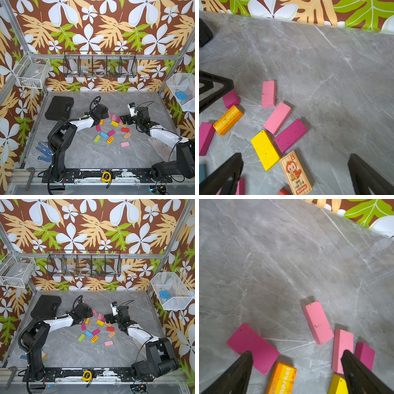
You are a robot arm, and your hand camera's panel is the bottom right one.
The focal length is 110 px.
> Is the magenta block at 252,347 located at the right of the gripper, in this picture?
no
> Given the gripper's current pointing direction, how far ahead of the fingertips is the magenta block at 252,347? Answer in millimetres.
32 mm or so.
